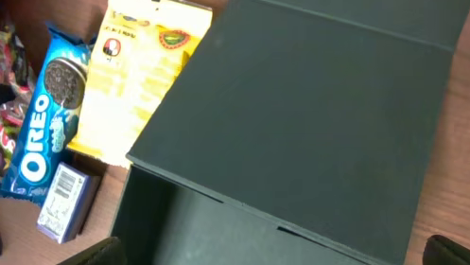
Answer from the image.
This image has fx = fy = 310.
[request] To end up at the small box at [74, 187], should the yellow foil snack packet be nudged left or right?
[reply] left
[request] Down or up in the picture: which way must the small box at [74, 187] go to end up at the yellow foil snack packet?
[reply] up
